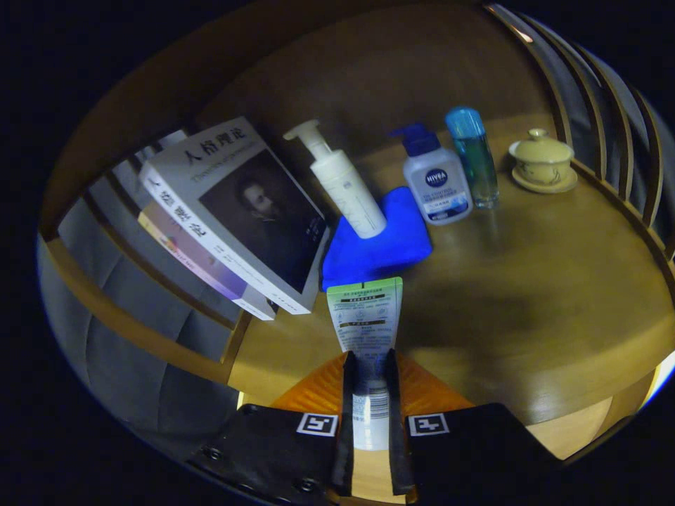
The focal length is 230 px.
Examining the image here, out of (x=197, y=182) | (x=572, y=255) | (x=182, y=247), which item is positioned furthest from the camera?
(x=182, y=247)

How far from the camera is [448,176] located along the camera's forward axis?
0.195 meters

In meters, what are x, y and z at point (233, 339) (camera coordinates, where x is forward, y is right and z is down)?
(0.293, -0.160, 0.142)

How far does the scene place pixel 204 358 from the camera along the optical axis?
0.242m

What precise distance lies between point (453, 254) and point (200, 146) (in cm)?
29.5

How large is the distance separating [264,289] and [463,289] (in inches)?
7.90

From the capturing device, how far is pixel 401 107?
22.9 centimetres

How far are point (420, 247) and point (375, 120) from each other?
0.201 meters

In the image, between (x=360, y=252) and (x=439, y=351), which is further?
(x=360, y=252)

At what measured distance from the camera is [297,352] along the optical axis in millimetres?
236

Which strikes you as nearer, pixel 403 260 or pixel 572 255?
pixel 572 255

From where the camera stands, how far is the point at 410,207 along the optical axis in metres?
0.275

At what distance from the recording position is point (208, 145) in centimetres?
19.3

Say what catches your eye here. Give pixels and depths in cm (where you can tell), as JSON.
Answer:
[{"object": "folded blue cloth", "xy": [380, 243], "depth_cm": 25.6}, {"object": "clear blue bottle", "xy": [475, 159]}, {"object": "white pump bottle", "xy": [342, 180], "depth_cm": 23.7}, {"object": "wooden countertop", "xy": [552, 309], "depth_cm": 11.2}, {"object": "flat tube", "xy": [365, 318]}, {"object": "slatted wooden rail", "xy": [627, 147]}]

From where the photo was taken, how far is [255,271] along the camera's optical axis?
21.9cm

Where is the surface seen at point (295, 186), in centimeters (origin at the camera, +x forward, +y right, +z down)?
(30.8, -6.1, -10.6)

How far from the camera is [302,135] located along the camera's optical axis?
21.0cm

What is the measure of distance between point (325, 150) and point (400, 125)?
0.116 m
